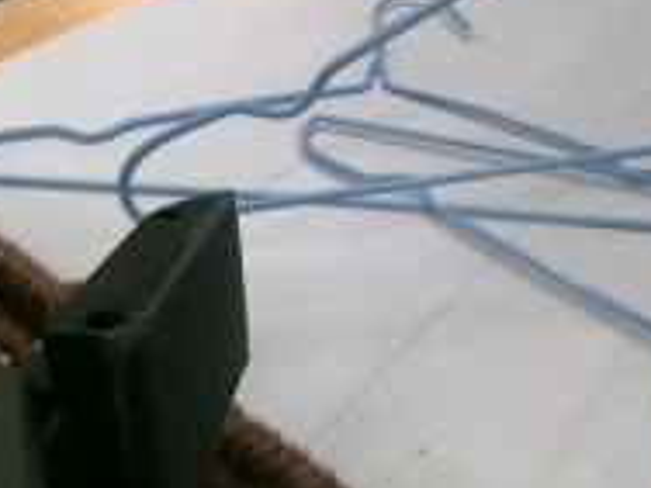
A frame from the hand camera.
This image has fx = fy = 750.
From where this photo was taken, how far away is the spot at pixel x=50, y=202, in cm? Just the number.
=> 37.0
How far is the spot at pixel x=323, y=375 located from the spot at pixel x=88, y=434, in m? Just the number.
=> 0.213
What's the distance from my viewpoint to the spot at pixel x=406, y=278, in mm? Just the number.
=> 325
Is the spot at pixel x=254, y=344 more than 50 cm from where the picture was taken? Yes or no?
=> no
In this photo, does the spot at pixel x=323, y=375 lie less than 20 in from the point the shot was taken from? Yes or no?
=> yes
